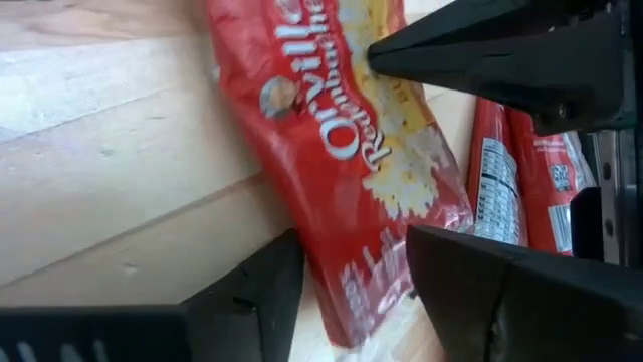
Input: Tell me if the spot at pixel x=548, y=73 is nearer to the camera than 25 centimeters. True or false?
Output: True.
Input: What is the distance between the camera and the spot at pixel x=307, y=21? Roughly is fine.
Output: 11 centimeters.
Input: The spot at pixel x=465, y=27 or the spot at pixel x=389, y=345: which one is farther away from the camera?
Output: The spot at pixel x=389, y=345.
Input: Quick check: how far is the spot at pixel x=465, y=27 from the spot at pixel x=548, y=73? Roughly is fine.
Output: 3 centimeters.
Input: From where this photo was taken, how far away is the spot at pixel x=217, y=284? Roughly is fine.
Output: 7 centimeters.
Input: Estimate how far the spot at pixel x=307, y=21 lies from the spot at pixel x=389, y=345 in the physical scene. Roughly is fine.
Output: 13 centimeters.
